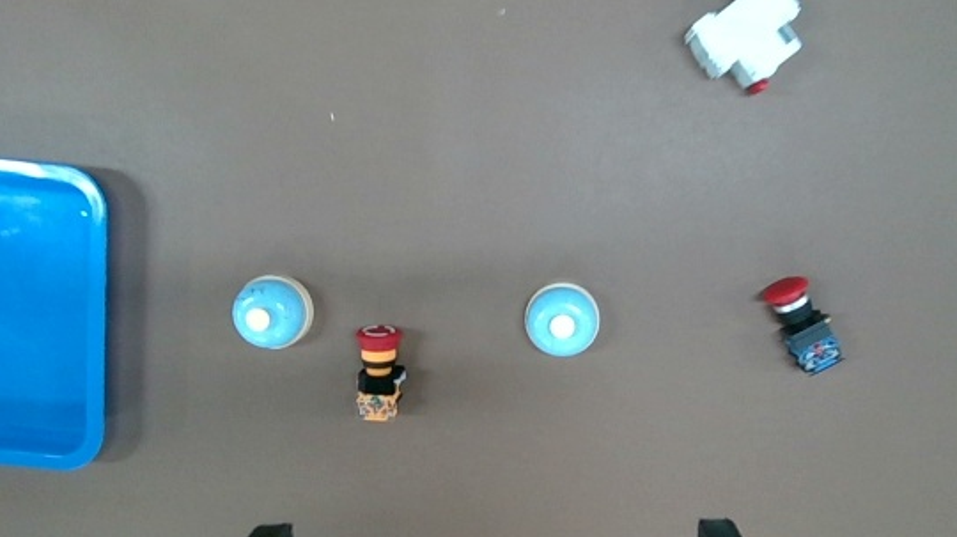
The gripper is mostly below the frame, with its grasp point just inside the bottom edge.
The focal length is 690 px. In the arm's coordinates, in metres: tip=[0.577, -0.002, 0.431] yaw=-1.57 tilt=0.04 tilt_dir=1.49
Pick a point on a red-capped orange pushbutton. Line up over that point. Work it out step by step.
Red-capped orange pushbutton: pixel (380, 373)
Spot straight below the gripper: (544, 301)
Gap right in the image ≈ -0.140 m
Gap up in the image ≈ -0.061 m
Image right, in the arm's axes = (cos(yaw), sin(yaw)) = (cos(-1.57), sin(-1.57)) = (0.001, -1.000)
Image up, in the arm's axes = (-sin(yaw), cos(yaw)) = (1.000, 0.001)
Move = gap right * image right + gap up * image up = -0.140 * (0.001, -1.000) + (-0.061) * (1.000, 0.001) = (-0.061, 0.140) m
New position = tip + move = (0.577, -0.002) + (-0.061, 0.140) = (0.516, 0.138) m
Length of the move = sqrt((-0.061)^2 + 0.140^2) = 0.153 m
Lined up already (within 0.02 m)? 0.153 >= 0.02, so no
